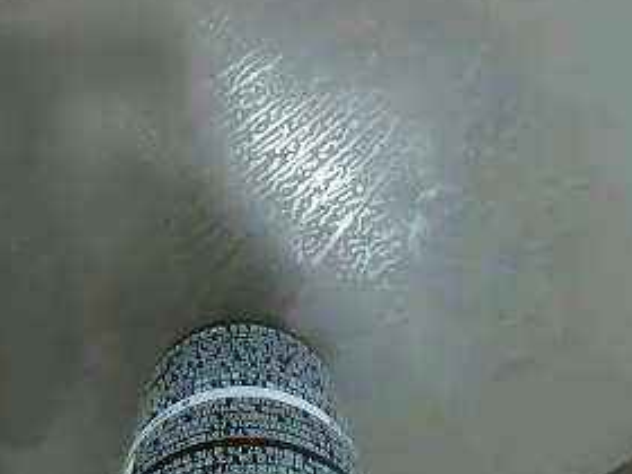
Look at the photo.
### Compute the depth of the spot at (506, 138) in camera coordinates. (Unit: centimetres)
The spot at (506, 138) sits about 25.8 centimetres away.

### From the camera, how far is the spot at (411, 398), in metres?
About 0.264 metres from the camera.

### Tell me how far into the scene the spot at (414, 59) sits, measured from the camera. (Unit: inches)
Approximately 9.8 inches.

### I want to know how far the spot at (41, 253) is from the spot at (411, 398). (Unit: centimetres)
Estimated: 12.7 centimetres.

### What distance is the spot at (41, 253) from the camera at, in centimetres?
Estimated at 23.7 centimetres.

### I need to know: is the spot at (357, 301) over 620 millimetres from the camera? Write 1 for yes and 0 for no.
0

